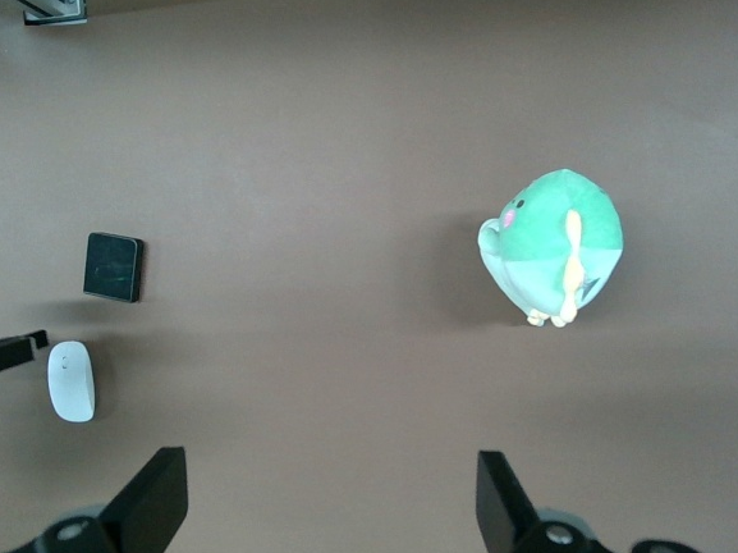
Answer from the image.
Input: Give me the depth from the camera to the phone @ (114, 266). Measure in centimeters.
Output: 65.6 centimeters from the camera.
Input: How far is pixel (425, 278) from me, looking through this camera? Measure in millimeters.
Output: Roughly 607 millimeters from the viewpoint.
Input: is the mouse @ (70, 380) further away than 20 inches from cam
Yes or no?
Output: yes
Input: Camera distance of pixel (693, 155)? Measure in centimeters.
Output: Roughly 55.3 centimeters from the viewpoint.
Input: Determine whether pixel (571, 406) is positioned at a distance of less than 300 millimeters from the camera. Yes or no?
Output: no
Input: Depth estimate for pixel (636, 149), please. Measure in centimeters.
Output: I'd estimate 56.1 centimeters.
